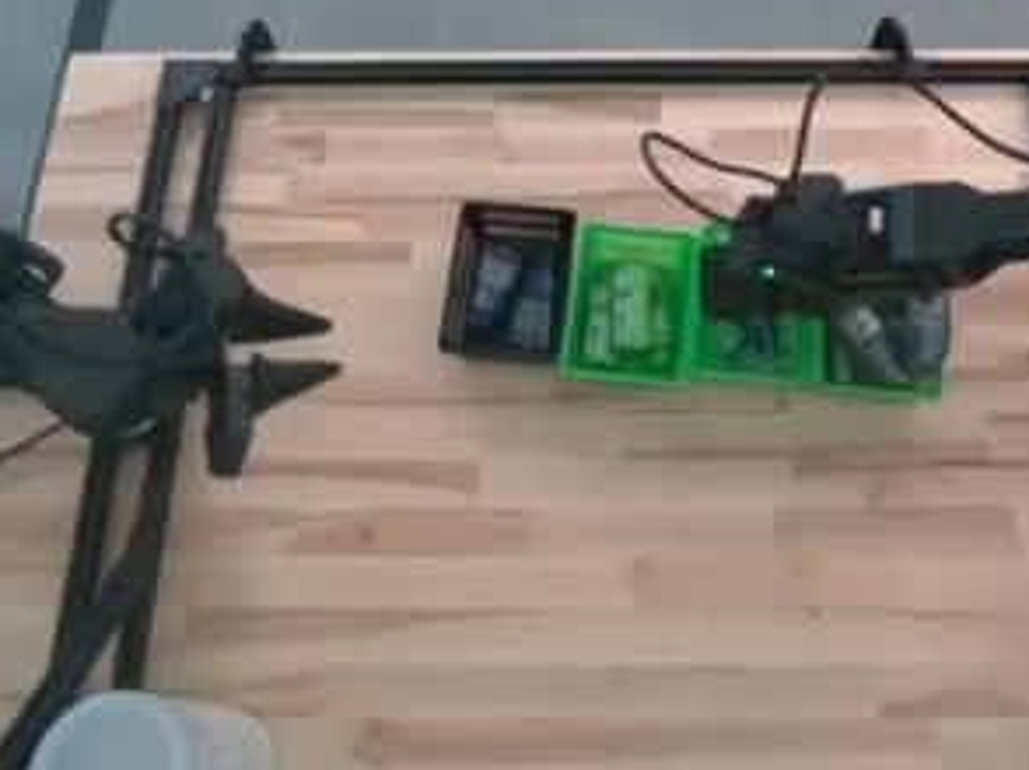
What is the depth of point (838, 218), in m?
0.82
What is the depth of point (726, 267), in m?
0.91
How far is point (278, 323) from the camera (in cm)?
81.2
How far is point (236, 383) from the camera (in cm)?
73.7
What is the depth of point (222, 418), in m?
0.71
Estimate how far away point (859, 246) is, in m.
0.80
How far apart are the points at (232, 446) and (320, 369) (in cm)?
9.7
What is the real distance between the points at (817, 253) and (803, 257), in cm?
1.1
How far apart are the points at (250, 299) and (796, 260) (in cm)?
39.1
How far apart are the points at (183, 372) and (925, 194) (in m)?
0.52
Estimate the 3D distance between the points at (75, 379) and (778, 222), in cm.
46.3
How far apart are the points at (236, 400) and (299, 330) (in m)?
0.11
